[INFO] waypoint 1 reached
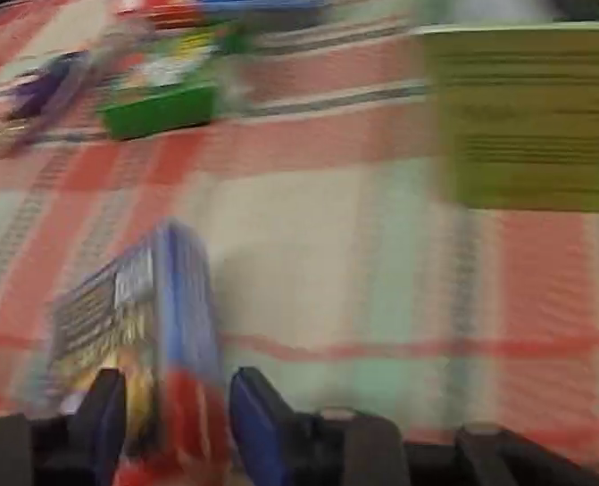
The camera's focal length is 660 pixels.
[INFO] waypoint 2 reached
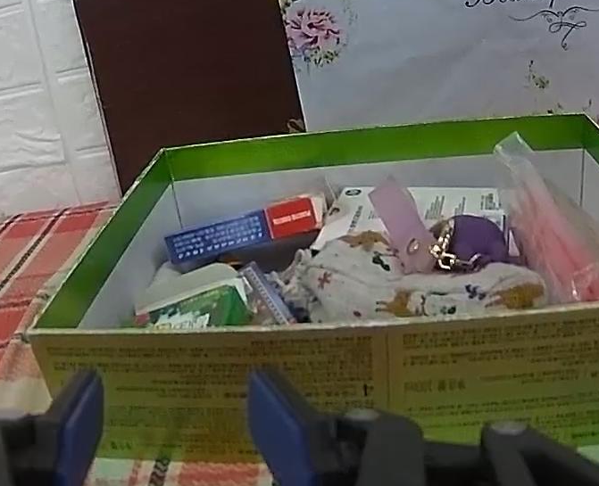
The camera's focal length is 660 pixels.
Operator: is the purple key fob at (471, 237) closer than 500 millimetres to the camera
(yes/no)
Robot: yes
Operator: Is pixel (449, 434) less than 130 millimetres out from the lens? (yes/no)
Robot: no
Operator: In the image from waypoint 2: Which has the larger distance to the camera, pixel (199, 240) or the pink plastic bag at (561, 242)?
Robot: pixel (199, 240)
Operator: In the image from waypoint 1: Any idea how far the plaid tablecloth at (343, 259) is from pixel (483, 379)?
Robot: 63 millimetres
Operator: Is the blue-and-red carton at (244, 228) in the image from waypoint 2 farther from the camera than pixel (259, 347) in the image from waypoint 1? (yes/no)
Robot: yes
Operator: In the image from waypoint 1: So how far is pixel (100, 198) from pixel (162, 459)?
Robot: 178 millimetres
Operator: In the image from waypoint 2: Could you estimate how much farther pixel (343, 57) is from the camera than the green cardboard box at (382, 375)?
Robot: 297 millimetres
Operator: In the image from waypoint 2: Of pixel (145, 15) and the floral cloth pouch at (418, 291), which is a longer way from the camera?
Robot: pixel (145, 15)
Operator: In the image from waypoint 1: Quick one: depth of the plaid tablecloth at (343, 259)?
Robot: 212 millimetres
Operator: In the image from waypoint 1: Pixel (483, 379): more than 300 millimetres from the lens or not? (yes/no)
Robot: no
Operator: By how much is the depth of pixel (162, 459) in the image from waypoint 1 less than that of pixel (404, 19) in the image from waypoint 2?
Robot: 396 millimetres
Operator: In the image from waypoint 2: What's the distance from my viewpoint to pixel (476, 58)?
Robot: 534 millimetres
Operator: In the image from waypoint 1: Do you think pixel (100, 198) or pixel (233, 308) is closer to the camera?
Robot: pixel (233, 308)
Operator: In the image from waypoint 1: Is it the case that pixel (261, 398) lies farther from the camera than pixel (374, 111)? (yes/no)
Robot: no
